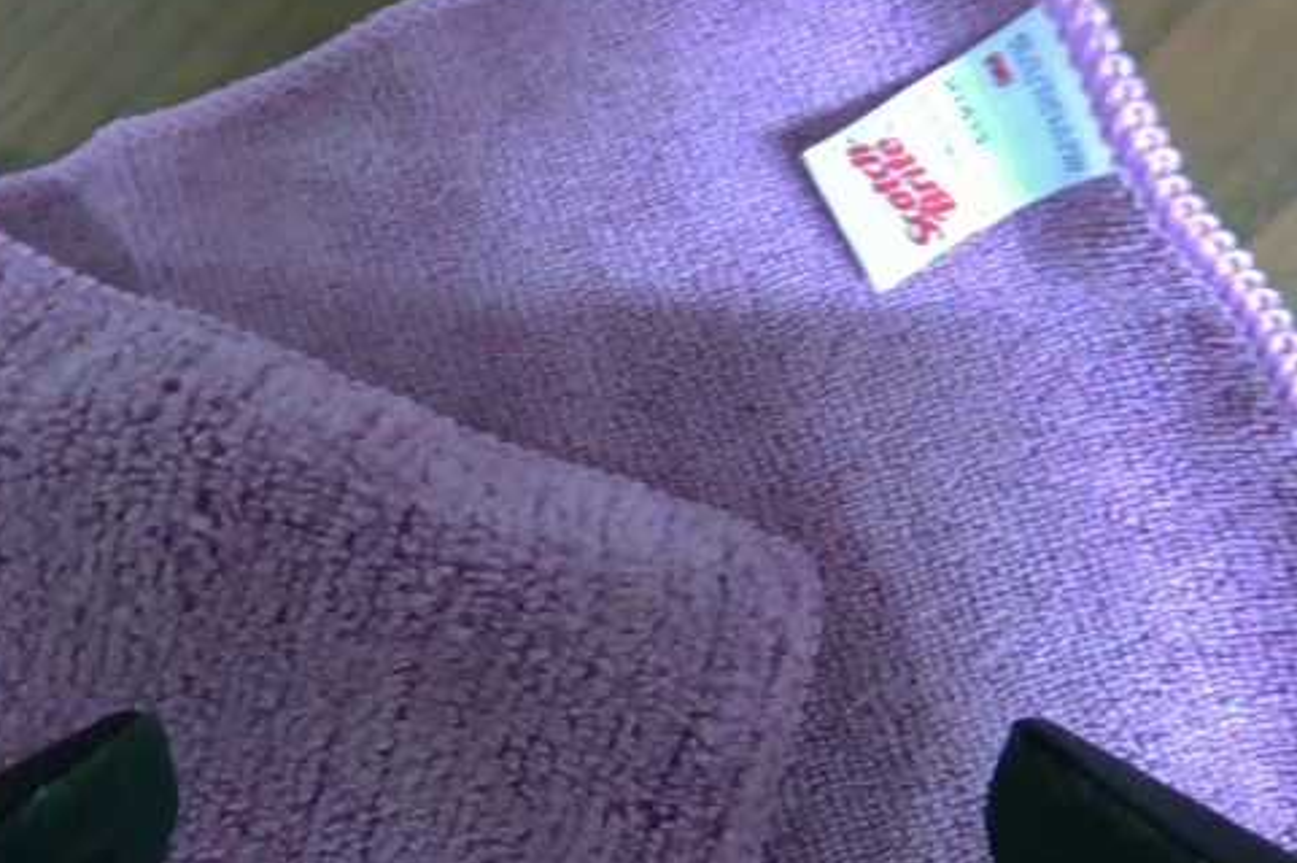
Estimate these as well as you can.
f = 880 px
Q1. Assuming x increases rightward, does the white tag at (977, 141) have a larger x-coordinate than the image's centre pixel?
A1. Yes.

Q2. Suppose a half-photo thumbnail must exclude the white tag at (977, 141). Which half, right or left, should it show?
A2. Left.

